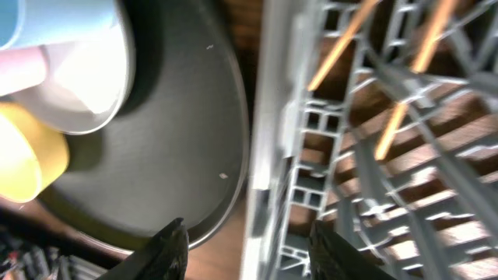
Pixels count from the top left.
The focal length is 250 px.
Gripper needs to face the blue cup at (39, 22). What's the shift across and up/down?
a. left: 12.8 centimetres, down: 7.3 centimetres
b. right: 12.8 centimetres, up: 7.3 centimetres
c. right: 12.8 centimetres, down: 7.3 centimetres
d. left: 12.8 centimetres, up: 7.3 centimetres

d

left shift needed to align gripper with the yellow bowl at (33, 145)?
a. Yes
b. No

a

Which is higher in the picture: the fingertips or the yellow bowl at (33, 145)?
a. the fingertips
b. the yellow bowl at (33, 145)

b

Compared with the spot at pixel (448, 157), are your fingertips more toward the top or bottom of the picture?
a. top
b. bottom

b

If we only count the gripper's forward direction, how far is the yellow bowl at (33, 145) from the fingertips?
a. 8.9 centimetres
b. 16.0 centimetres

b

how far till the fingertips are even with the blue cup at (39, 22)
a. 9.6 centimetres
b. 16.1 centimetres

a

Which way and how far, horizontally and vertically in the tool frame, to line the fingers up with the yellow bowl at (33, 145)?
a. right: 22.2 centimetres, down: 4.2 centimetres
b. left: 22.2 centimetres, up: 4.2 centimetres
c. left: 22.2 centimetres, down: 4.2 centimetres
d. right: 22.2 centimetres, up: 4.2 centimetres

c

